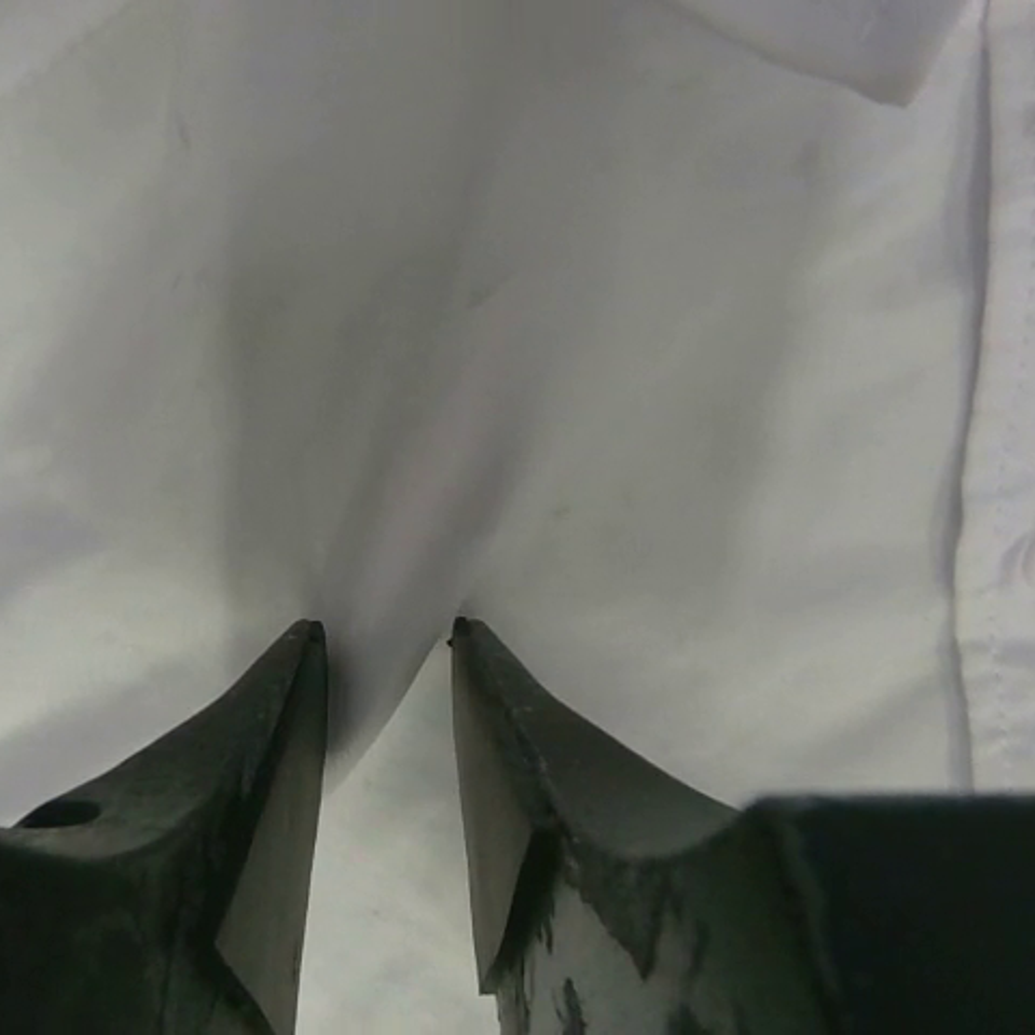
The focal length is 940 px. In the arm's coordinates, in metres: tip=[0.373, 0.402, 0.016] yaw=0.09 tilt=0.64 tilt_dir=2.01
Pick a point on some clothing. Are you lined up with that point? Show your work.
Clothing: at (203, 322)
Spot straight below the gripper: (391, 636)
Error right in the image ≈ -0.031 m
Error up in the image ≈ 0.050 m
Image right, in the arm's axes = (cos(yaw), sin(yaw)) = (cos(0.09), sin(0.09)) = (0.996, 0.090)
Image up, in the arm's axes = (-sin(yaw), cos(yaw)) = (-0.090, 0.996)
Move = error right × image right + error up × image up = -0.031 × (0.996, 0.090) + 0.050 × (-0.090, 0.996) = (-0.035, 0.047) m
New position = tip + move = (0.373, 0.402) + (-0.035, 0.047) = (0.338, 0.449) m
Distance to move = √((-0.035)² + 0.047²) = 0.059 m
Lined up (within 0.02 m)? 0.059 ≥ 0.02, so no
